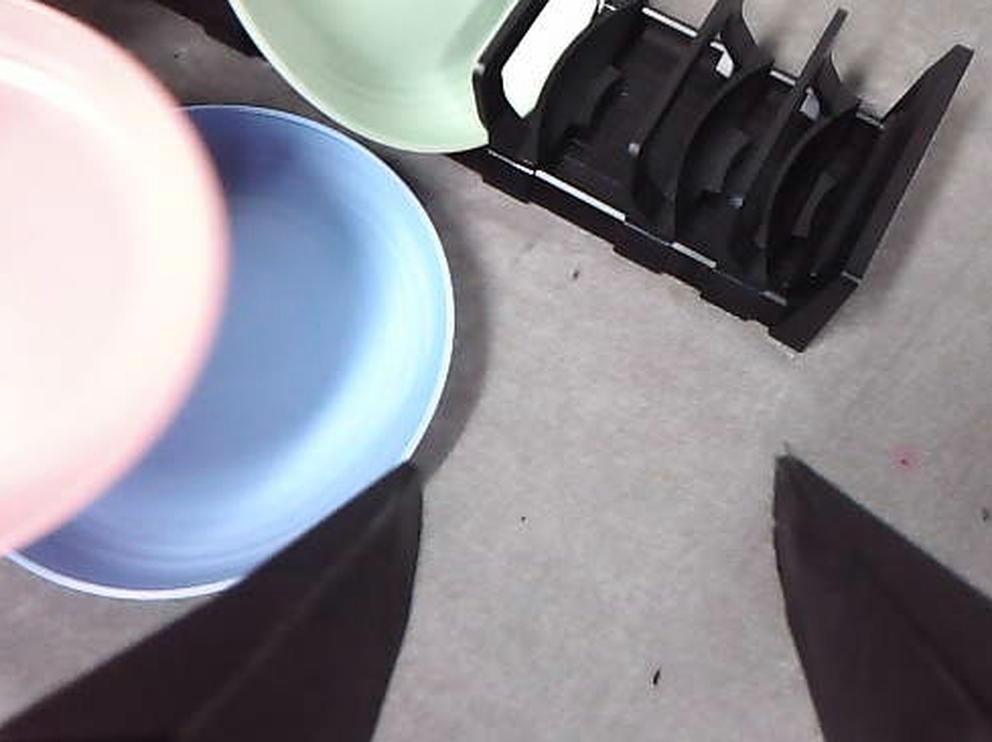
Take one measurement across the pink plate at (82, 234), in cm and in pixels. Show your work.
Real size ≈ 16.5 cm
Edge pixels: (79, 25), (79, 509)
Size in the image = 509 - 25 = 484 px
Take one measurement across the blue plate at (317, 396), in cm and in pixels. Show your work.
Real size ≈ 18.3 cm
Edge pixels: (181, 595), (356, 145)
Size in the image = √((356 - 181)² + (595 - 145)²) = 483 px
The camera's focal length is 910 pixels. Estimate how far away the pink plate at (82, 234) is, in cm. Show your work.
Distance = focal length · real size / size in the image = 910 · 16.5 / 484 = 31.0 cm
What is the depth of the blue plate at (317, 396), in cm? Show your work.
Distance = focal length · real size / size in the image = 910 · 18.3 / 483 = 34.5 cm
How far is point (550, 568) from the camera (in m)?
0.354
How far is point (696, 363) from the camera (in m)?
0.388
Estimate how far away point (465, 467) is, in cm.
36.7
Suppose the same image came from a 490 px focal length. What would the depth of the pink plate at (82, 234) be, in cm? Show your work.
Distance = focal length · real size / size in the image = 490 · 16.5 / 484 = 16.7 cm
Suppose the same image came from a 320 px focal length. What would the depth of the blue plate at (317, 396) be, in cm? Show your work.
Distance = focal length · real size / size in the image = 320 · 18.3 / 483 = 12.1 cm
